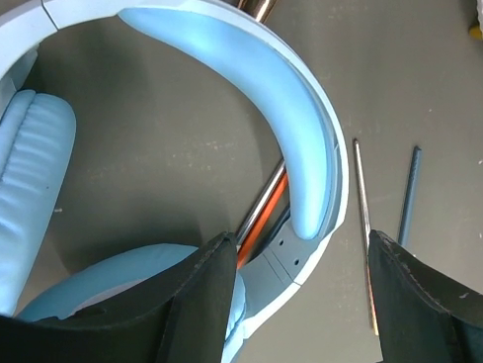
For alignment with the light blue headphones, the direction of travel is left.
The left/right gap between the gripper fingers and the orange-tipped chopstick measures 31mm to the left.
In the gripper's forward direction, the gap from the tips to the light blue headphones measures 19mm.
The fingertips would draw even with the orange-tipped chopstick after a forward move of 56mm.
